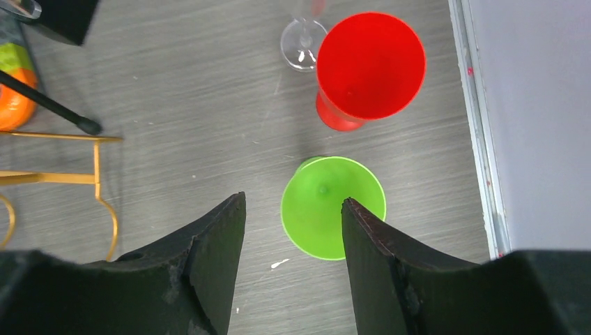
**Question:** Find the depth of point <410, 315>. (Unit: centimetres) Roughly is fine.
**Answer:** 6cm.

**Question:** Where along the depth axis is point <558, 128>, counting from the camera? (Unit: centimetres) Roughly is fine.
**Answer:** 32cm.

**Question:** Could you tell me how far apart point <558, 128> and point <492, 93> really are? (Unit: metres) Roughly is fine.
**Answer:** 0.10m.

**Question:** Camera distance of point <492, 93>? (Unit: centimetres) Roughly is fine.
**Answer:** 39cm.

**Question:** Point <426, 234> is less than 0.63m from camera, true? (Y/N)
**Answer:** Y.

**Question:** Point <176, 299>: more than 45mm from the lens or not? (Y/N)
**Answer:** Y.

